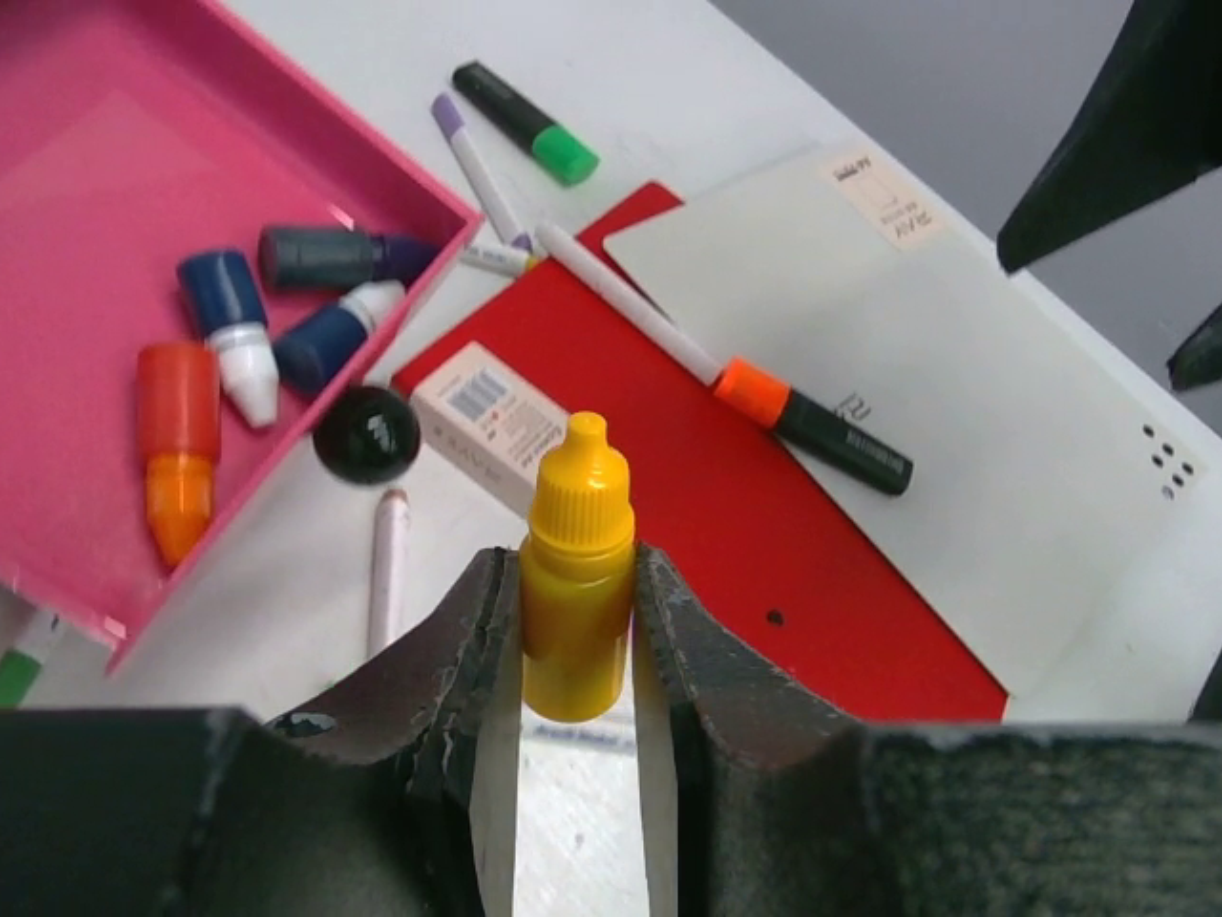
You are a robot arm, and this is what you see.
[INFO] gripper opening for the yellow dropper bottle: 0.7 inches
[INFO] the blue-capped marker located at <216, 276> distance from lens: 9.2 inches
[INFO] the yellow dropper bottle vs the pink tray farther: the pink tray
